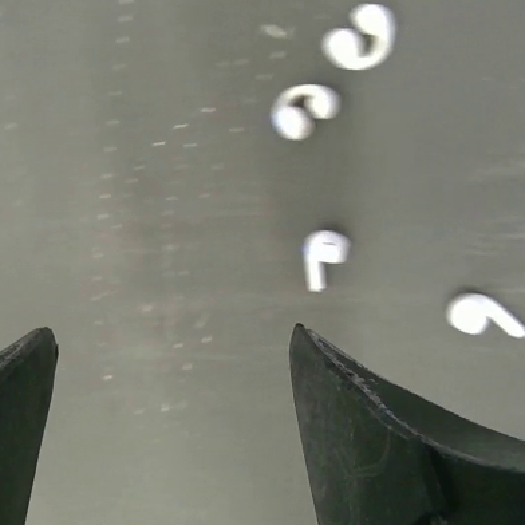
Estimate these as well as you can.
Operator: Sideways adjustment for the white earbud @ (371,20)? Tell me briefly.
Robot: Roughly 85 millimeters right.
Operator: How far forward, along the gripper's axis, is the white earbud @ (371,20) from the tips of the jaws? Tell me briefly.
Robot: About 146 millimeters, forward only.
